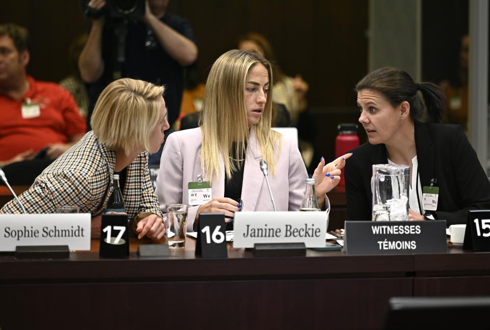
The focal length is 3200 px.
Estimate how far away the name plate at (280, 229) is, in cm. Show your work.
Opposite edges: (233, 230), (326, 229)
Real size: about 27.3 cm
Size in pixels = sqrt((326 - 233)^2 + (230 - 229)^2) = 93 px
Depth = focal length * real size / size in pixels = 3200 * 27.3 / 93 = 939.4 cm
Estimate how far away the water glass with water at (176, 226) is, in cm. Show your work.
Opposite edges: (177, 204), (176, 249)
Real size: about 13.3 cm
Size in pixels = sqrt((177 - 176)^2 + (249 - 204)^2) = 45 px
Depth = focal length * real size / size in pixels = 3200 * 13.3 / 45 = 945.8 cm
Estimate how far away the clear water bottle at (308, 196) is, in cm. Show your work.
Opposite edges: (310, 178), (310, 211)
Real size: about 9.9 cm
Size in pixels = 211 - 178 = 33 px
Depth = focal length * real size / size in pixels = 3200 * 9.9 / 33 = 960.0 cm
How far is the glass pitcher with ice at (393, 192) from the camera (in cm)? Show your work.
Opposite edges: (390, 164), (390, 221)
Real size: about 16.9 cm
Size in pixels = 221 - 164 = 57 px
Depth = focal length * real size / size in pixels = 3200 * 16.9 / 57 = 948.8 cm
